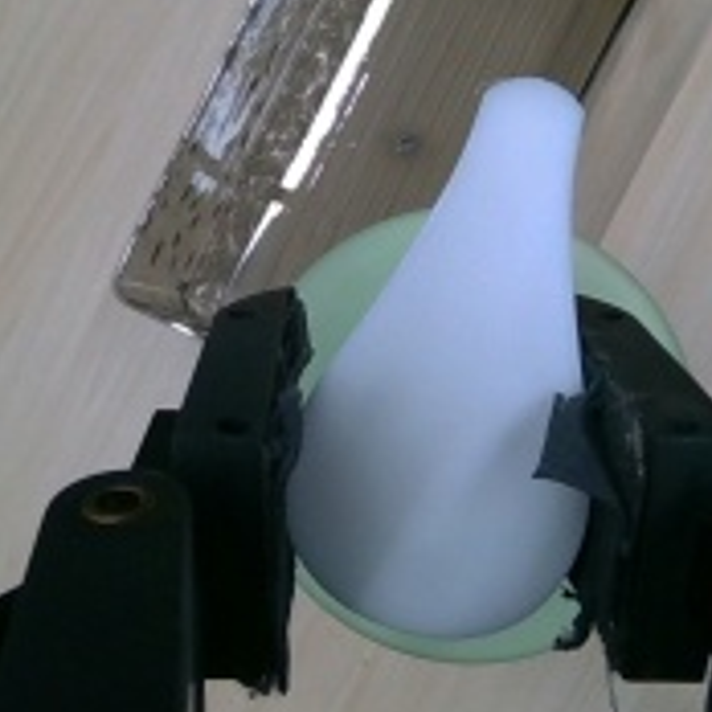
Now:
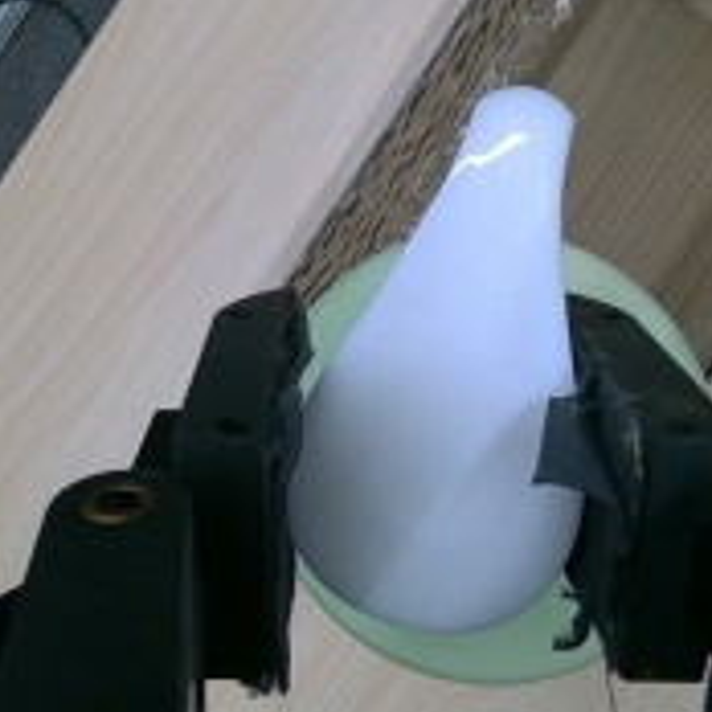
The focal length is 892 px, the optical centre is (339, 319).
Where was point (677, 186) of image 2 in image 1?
[502, 71]
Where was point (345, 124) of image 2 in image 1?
[210, 53]
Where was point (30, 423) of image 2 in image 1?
out of view
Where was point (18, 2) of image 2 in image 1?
out of view
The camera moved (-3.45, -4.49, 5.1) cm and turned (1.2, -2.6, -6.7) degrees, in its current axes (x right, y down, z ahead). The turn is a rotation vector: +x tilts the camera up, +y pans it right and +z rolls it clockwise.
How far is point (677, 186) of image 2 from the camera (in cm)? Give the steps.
In image 1: (502, 71)
Lens distortion: small
With the camera's turn undone = (502, 71) rotated by (-1.2, 2.6, 6.7) degrees = (570, 112)
Shift in x = 570 − 677 = -107 px
Pixels from centre = 570 − 339 = 231 px
Depth = (focal length × move right − pixels from centre × move ahead) / shift = (892 × (-3.45) − 231 × 5.1) / (-107) = (-3077.4 − 1178.1) / (-107) = -4255.5 / (-107) = 39.8 cm
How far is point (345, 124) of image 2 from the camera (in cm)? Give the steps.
In image 1: (210, 53)
Lens distortion: small
With the camera's turn undone = (210, 53) rotated by (-1.2, 2.6, 6.7) degrees = (282, 64)
Shift in x = 282 − 345 = -63 px
Pixels from centre = 282 − 339 = -57 px
Depth = (focal length × move right − pixels from centre × move ahead) / shift = (892 × (-3.45) − (-57) × 5.1) / (-63) = (-3077.4 − (-290.7)) / (-63) = -2786.7 / (-63) = 44.2 cm
